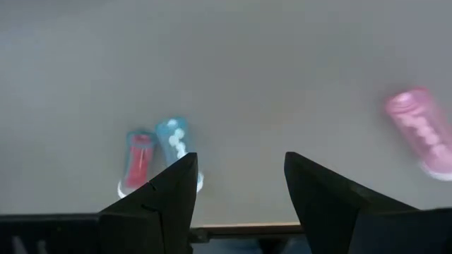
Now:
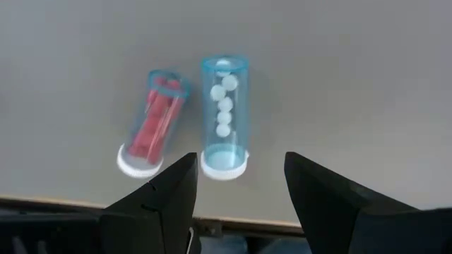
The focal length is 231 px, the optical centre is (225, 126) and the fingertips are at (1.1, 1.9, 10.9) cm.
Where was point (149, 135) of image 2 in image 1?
[135, 172]
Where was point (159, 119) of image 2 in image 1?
[139, 162]
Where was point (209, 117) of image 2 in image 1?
[171, 157]
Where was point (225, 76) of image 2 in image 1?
[176, 129]
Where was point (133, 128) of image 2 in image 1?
[123, 170]
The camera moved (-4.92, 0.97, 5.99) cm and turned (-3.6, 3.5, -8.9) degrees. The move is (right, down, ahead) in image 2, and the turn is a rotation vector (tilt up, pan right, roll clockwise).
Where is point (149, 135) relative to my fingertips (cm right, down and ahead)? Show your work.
Match in image 1: (135, 172)
Lens distortion: small
With the camera's turn undone = (135, 172) rotated by (3.6, -3.5, 8.9) degrees = (114, 142)
Disparity in x = 114 - 149 = -35 px
Pixels from centre = 114 - 225 = -111 px
Depth = (focal length · move right - pixels from centre · move ahead) / disparity = (231 · (-4.92) - (-111) · 5.99) / (-35) = (-1136.52 - (-664.89)) / (-35) = -471.63 / (-35) = 13.5 cm
Right of the camera = (x - centre x) · depth / focal length = (149 - 225) · 13.5 / 231 = -4.4 cm
Down from the camera = (y - centre y) · depth / focal length = (135 - 126) · 13.5 / 231 = 0.5 cm
Offset = (right, down, depth) - fingertips = (-4.4, 0.5, 13.5) - (1.1, 1.9, 10.9) = (-5.5, -1.4, 2.6) cm
If I closed now, would that point be between the fingertips? no
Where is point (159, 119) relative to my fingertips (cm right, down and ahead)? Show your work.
Match in image 1: (139, 162)
Lens distortion: small
With the camera's turn undone = (139, 162) rotated by (3.6, -3.5, 8.9) degrees = (120, 133)
Disparity in x = 120 - 159 = -39 px
Pixels from centre = 120 - 225 = -105 px
Depth = (focal length · move right - pixels from centre · move ahead) / disparity = (231 · (-4.92) - (-105) · 5.99) / (-39) = (-1136.52 - (-628.95)) / (-39) = -507.57 / (-39) = 13.0 cm
Right of the camera = (x - centre x) · depth / focal length = (159 - 225) · 13.0 / 231 = -3.7 cm
Down from the camera = (y - centre y) · depth / focal length = (119 - 126) · 13.0 / 231 = -0.4 cm
Offset = (right, down, depth) - fingertips = (-3.7, -0.4, 13.0) - (1.1, 1.9, 10.9) = (-4.8, -2.3, 2.1) cm
If I closed now, would that point be between the fingertips? no
